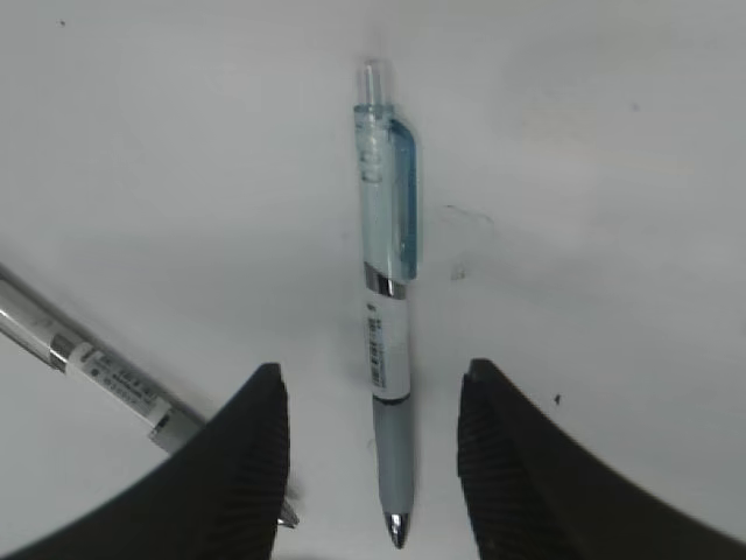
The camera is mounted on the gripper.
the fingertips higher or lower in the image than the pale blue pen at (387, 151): lower
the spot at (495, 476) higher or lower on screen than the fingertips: lower
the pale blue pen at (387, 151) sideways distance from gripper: right by 0.006 meters
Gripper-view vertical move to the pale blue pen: up
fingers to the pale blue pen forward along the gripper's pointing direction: 0.048 meters
